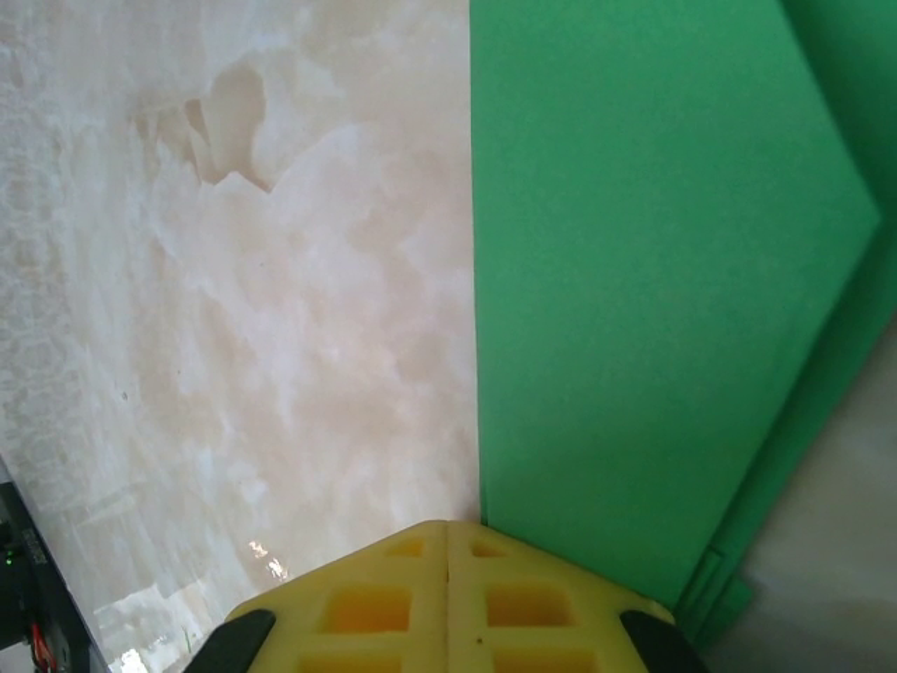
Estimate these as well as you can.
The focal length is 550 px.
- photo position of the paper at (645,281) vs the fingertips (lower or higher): higher
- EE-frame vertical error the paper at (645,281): up 5 centimeters
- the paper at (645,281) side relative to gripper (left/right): right
